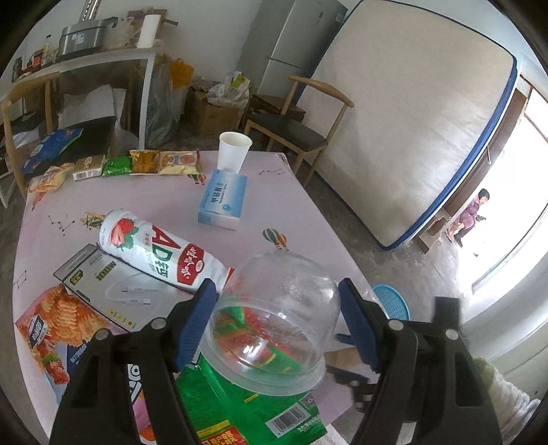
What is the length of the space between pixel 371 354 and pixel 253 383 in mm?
61

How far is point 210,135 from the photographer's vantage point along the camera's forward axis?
154.2cm

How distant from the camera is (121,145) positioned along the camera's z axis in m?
1.023

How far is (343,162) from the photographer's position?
1434mm

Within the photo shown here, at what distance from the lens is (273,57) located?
132.8cm

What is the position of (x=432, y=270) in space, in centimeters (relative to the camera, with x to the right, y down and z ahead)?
(136.1, 34.7, 141.3)

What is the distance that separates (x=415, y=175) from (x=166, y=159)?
129.6cm

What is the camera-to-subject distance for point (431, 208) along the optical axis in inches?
39.94

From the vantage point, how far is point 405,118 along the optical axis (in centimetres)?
100.6

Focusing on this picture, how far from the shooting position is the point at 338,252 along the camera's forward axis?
0.408 meters

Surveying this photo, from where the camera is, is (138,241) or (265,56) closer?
(138,241)

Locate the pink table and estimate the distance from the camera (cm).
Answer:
(291, 192), 49.3 cm

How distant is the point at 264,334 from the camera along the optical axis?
0.303ft

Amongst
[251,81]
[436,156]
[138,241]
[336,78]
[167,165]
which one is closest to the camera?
[138,241]

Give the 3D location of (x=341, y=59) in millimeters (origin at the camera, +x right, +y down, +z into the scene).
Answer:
(548, -1382, 1216)

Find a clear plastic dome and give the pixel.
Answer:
(274, 321)

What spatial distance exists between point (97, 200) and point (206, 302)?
360mm

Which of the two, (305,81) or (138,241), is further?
(305,81)

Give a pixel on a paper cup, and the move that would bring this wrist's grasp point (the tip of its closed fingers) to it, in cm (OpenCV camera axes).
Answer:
[234, 151], offset (-8.2, -19.8, 28.1)

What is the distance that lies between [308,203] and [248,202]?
14.9 cm
